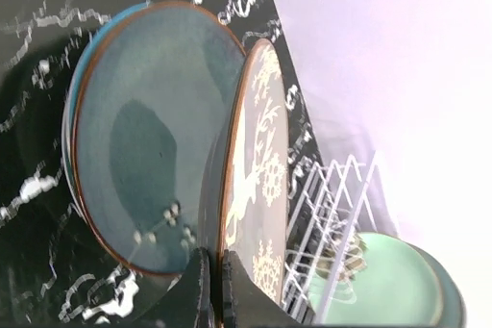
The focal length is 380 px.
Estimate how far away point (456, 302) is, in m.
0.561
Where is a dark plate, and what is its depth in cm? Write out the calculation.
Location: (159, 86)
Opposite edges: (113, 254), (181, 2)
Size in the image = √((181 - 113)² + (254 - 2)²) = 261 px
Physical size ≈ 18.4 cm
Distance = focal length × physical size / size in the image = 380 × 18.4 / 261 = 26.8 cm
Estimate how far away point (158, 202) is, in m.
0.305
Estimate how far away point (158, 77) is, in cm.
27.7
